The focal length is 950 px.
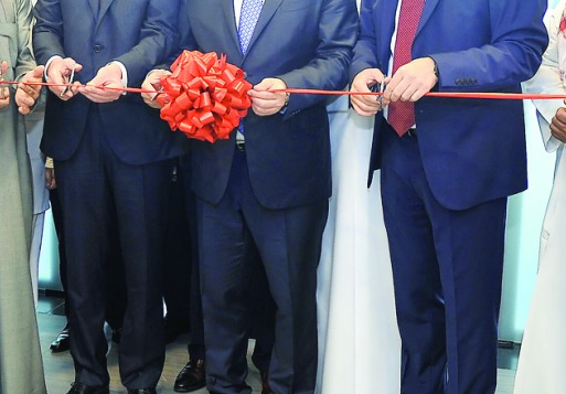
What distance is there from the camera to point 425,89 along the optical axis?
112 inches

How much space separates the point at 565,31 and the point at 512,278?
1.99m

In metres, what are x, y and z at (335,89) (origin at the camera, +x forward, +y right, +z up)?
(3.19, 0.18, 0.36)

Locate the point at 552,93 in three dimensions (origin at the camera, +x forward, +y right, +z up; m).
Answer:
(3.04, 0.84, 0.33)

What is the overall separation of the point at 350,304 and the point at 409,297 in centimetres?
27

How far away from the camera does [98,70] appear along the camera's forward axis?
3.38 meters

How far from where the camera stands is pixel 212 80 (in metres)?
3.00

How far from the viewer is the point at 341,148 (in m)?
3.37

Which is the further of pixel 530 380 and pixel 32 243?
pixel 32 243

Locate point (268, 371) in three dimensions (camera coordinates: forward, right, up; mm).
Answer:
(3581, -57, -651)

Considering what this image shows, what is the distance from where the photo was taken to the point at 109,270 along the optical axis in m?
4.38

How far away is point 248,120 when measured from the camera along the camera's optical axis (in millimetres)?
3211

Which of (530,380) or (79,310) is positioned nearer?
(530,380)

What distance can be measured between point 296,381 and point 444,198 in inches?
35.2

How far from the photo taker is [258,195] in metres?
3.22

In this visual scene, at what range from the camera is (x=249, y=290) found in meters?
3.58

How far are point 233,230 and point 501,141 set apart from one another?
0.97 metres

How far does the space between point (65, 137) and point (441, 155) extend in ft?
4.53

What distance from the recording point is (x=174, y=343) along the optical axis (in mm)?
4601

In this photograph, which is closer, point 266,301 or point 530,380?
point 530,380

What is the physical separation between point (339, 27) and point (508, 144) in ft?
2.25
